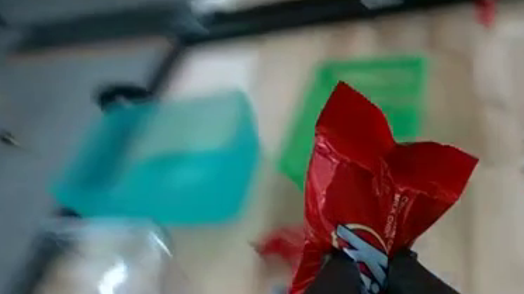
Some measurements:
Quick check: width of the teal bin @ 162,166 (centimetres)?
19.3 cm

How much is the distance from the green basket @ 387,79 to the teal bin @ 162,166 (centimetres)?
26.6 cm

